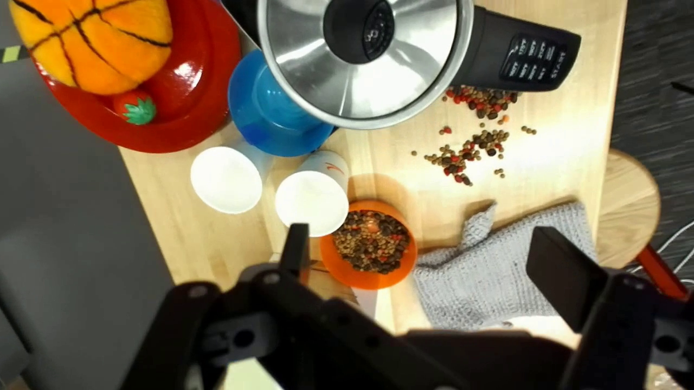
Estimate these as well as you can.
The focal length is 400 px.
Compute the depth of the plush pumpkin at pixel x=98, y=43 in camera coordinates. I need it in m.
Approximately 0.363 meters

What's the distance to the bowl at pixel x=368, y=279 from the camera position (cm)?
Approximately 53.1 centimeters

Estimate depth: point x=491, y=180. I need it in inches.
Approximately 18.4 inches

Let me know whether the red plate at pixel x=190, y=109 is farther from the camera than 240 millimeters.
Yes

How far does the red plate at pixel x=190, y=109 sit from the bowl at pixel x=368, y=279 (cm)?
Approximately 31.1 centimeters

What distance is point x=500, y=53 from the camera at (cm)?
Approximately 21.4 centimeters

